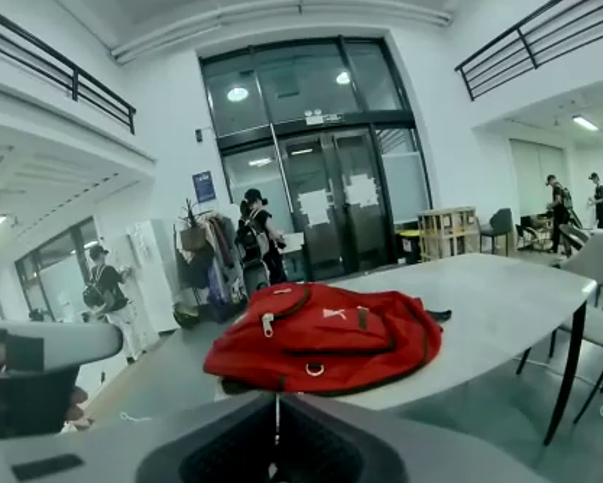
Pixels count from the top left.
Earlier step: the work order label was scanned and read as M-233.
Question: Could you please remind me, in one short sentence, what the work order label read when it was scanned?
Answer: The work order label read M-233.

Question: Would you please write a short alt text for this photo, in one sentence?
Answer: A bag rests on a table in a bright, high-ceilinged room with glass doors and several people in the background.

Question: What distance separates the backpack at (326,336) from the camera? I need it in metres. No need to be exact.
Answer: 0.4

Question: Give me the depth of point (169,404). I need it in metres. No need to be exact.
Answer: 1.2

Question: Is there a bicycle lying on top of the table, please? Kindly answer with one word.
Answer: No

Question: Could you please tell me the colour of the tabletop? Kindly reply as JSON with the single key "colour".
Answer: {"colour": "white"}

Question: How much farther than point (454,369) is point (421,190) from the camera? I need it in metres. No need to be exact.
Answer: 3.6

